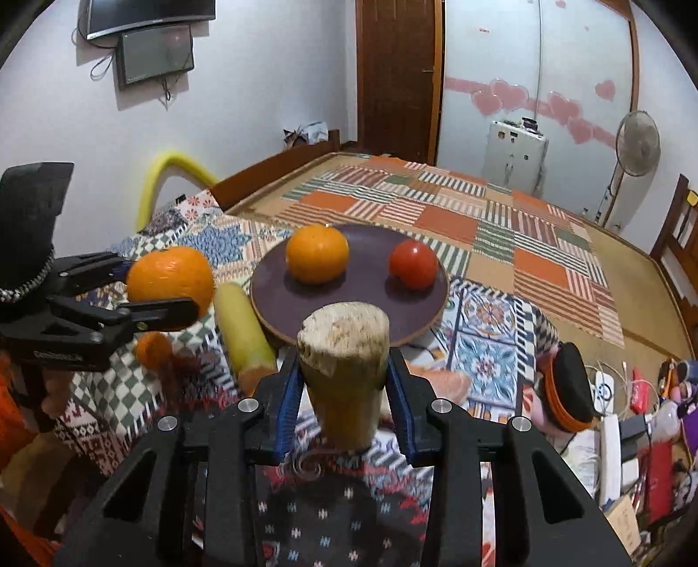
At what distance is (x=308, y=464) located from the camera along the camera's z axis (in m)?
0.152

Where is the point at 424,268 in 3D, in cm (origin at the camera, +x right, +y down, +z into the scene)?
(6.9, -1.4, 24.3)

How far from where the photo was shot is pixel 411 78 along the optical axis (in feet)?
6.495

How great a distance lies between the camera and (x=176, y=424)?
61 mm

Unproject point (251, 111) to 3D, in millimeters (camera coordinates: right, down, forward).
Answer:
(-621, -1122, 1425)

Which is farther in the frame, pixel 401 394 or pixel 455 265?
pixel 455 265

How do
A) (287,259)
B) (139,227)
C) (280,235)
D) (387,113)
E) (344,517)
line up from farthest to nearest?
(387,113)
(139,227)
(280,235)
(287,259)
(344,517)

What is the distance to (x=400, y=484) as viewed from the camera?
0.142m

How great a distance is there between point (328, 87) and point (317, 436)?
266.5 cm

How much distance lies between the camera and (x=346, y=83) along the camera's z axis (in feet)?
7.366

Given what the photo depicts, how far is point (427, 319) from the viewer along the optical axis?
0.728 feet

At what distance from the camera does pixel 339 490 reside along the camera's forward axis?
13.9 centimetres

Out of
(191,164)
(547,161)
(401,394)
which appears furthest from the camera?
(547,161)

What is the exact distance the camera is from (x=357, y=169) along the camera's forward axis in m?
1.121

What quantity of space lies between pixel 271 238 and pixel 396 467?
32.2 cm

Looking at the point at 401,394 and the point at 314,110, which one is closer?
the point at 401,394

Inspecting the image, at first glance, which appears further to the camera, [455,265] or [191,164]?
[191,164]

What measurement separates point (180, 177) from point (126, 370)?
1346mm

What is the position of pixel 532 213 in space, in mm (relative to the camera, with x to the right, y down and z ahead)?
(724, -276, 870)

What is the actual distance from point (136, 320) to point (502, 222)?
0.958 meters

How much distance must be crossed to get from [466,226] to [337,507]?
79.3cm

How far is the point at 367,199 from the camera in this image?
88.4cm

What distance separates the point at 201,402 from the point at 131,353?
113mm
